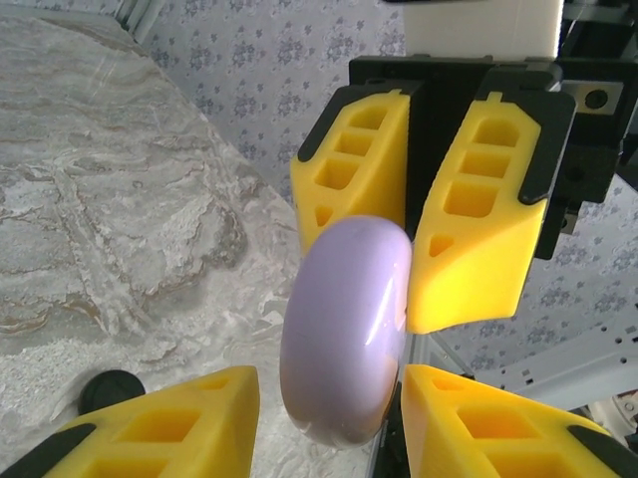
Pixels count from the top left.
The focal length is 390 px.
Prompt: How far from the camera would you say point (x=151, y=147) is?
Response: 525 millimetres.

Prompt: Need depth of point (x=414, y=384) from the camera.
Response: 80 millimetres.

Prompt: Give me the range from the camera to the case at (x=344, y=330).
Response: 73 millimetres.

Prompt: Say which is more distant from the camera: the disc at (x=111, y=391) or point (x=118, y=80).
Response: Point (x=118, y=80).

Prompt: how much further is point (x=401, y=143) than point (x=469, y=398) from the cam
Response: 49 millimetres.

Prompt: How distant is the disc at (x=111, y=391) from the case at (x=344, y=330)?
Response: 313 millimetres.

Prompt: What's the distance between point (x=118, y=80) and point (x=401, y=143)?
Response: 577 millimetres.

